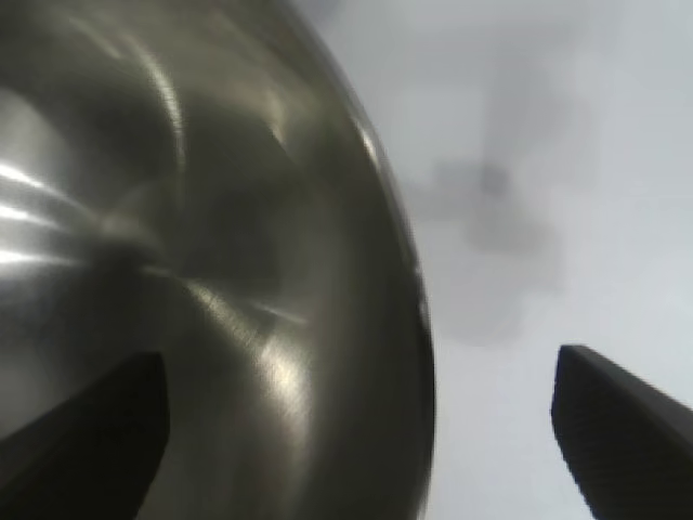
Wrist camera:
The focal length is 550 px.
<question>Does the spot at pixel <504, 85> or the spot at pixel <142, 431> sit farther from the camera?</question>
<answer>The spot at pixel <504, 85></answer>
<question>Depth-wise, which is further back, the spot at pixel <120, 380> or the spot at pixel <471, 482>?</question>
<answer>The spot at pixel <471, 482></answer>
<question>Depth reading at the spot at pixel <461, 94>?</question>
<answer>19.4 centimetres</answer>
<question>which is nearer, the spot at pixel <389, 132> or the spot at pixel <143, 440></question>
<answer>The spot at pixel <143, 440></answer>
